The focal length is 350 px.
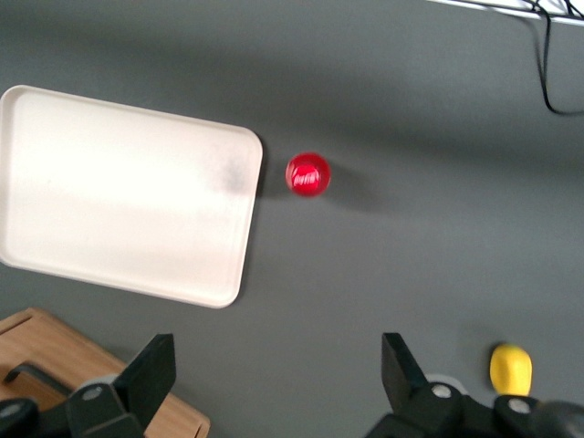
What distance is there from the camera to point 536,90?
0.478 metres

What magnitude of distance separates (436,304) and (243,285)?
0.962 ft

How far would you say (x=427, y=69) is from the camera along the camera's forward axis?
477mm

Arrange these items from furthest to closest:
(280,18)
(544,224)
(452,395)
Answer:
(544,224) → (280,18) → (452,395)

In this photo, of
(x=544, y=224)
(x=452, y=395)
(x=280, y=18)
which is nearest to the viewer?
(x=452, y=395)

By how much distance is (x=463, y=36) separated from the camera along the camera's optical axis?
0.470 meters

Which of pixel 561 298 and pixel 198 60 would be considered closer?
pixel 198 60

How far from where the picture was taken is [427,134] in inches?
19.31

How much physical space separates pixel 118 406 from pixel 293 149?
0.437 meters

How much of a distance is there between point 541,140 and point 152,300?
61.4 cm

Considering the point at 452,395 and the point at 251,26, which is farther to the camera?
the point at 251,26

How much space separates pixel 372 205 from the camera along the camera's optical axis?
0.508m

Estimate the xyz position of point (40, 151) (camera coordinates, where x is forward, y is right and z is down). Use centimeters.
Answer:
(50.9, -37.4, -9.9)

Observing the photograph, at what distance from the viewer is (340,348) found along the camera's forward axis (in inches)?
21.36

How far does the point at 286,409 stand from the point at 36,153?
54.5 cm

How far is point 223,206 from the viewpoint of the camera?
1.686ft

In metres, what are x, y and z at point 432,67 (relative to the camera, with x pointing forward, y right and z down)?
(0.477, 0.185, -0.207)

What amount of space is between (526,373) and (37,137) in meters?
0.781

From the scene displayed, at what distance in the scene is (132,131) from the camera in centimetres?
50.1

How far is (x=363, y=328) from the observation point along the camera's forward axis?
537mm

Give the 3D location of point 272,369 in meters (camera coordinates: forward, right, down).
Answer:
(0.551, -0.038, 0.236)

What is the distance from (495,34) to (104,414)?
578 mm

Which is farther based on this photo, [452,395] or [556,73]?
[556,73]
